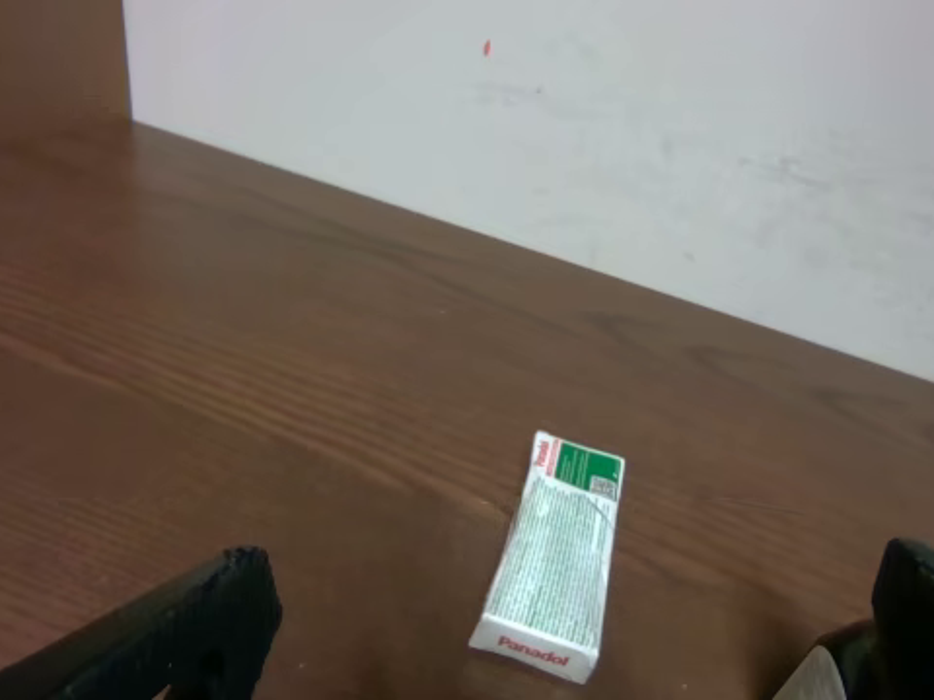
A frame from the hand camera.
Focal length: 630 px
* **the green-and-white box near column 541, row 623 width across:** 4.6 centimetres
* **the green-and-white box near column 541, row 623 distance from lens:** 25.1 centimetres
